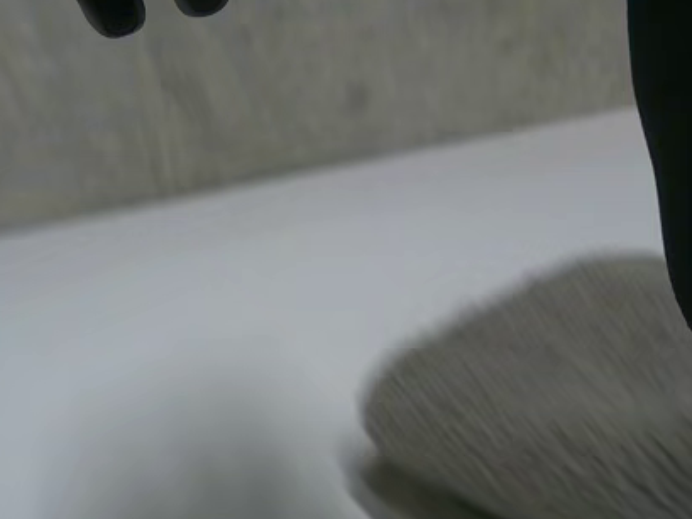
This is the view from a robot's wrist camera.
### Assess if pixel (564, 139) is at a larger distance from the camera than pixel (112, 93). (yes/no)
yes

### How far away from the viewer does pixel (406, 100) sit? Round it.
72 cm

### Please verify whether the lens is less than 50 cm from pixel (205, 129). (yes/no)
no

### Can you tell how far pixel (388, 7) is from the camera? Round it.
69 cm

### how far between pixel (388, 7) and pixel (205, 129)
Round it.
23 cm

